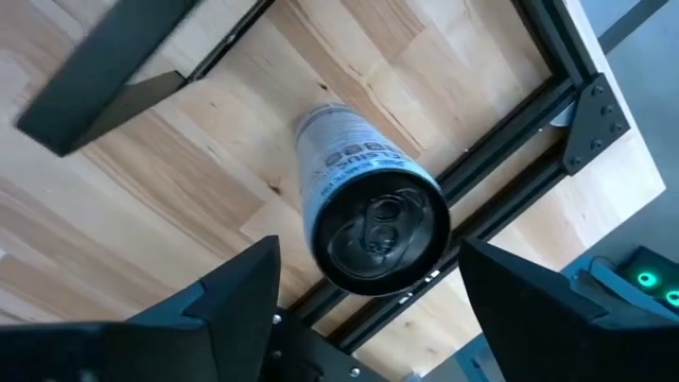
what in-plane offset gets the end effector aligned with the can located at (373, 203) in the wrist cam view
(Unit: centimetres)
left 0.0 / up 0.7

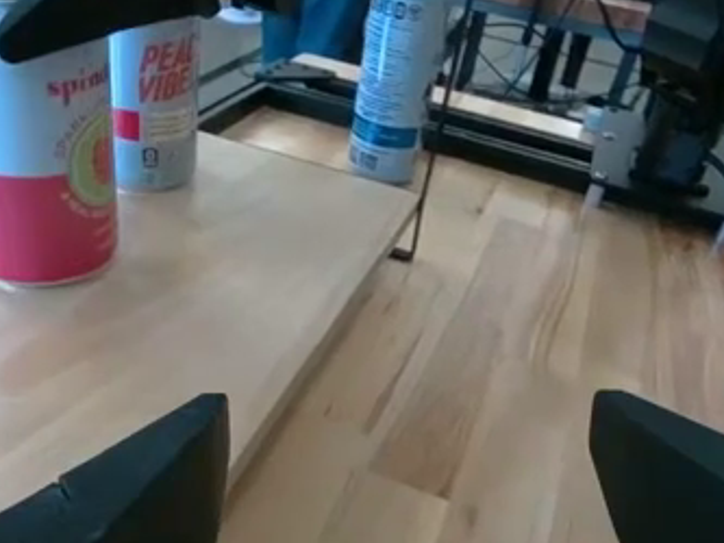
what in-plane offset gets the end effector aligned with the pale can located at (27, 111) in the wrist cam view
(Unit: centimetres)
left 13.3 / up 3.4

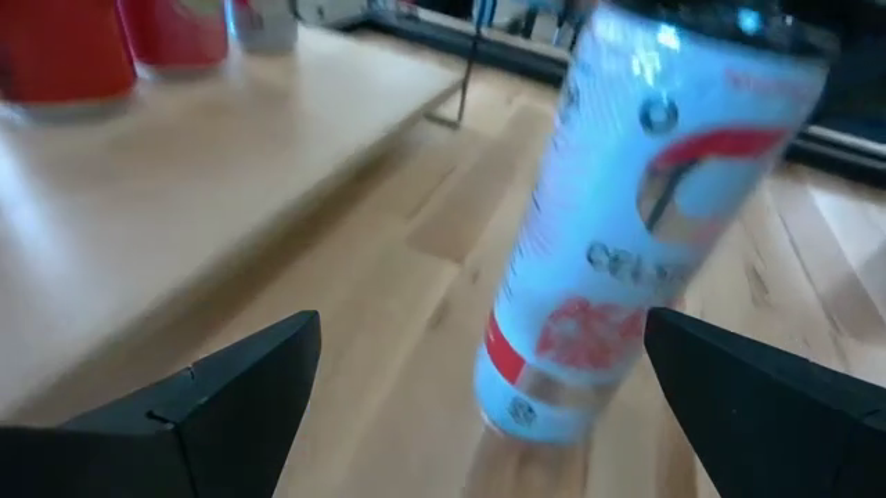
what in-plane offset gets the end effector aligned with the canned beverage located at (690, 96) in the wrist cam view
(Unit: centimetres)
right 4.2 / up 5.4

